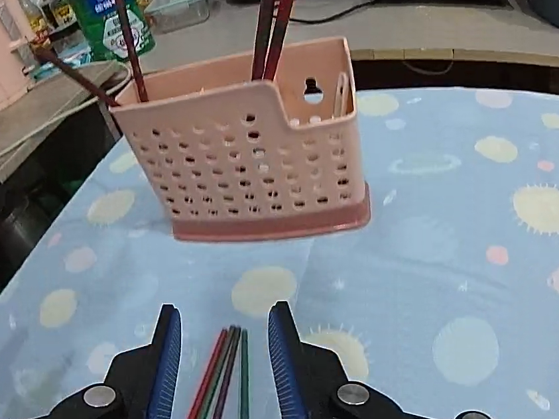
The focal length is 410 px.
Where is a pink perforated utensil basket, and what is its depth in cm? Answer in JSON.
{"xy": [248, 176], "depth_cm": 31.9}
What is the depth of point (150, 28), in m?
0.84
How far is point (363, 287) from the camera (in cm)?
28.9
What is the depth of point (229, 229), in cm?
36.6
